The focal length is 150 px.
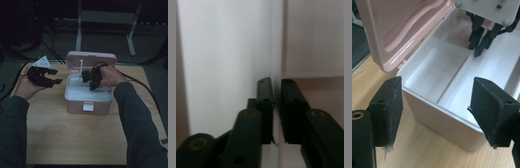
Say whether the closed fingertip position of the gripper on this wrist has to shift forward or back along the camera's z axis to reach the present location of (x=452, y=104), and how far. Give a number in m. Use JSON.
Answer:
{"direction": "forward", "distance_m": 0.109}

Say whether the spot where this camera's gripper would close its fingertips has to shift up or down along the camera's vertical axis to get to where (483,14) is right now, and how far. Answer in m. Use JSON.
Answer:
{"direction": "up", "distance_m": 0.089}

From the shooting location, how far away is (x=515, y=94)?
0.198m

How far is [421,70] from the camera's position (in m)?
0.259

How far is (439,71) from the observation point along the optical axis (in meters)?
0.257

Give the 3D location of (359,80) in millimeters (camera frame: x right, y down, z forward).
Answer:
(-202, -8, 387)

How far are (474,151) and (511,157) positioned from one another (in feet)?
0.208

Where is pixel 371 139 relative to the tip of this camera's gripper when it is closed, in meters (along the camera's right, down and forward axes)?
(-0.024, 0.013, -0.060)

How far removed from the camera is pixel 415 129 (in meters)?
0.309

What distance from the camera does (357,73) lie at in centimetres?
40.1

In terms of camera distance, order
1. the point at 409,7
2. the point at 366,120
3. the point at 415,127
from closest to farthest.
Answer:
the point at 366,120 → the point at 409,7 → the point at 415,127

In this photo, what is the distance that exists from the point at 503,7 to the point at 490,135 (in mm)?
145

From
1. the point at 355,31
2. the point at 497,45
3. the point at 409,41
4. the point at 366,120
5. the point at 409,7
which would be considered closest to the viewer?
the point at 366,120

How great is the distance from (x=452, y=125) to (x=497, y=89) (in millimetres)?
140

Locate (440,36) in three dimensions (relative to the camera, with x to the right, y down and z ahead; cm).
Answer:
(0.8, -9.0, 28.8)

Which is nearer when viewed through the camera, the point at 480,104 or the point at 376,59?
the point at 480,104

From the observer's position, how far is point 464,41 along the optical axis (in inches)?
11.48

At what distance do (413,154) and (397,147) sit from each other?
0.111 ft

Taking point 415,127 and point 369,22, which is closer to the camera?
point 369,22

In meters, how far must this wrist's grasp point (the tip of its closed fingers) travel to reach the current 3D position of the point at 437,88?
0.126

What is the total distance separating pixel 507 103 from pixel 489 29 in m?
0.181

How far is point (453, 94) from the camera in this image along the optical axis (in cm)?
23.1

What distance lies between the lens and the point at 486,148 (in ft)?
0.934

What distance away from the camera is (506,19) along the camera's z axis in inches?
6.82

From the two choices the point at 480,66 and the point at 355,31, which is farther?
the point at 355,31

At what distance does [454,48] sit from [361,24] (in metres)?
1.593

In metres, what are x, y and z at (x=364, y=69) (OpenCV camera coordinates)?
(-0.201, -0.040, 0.409)
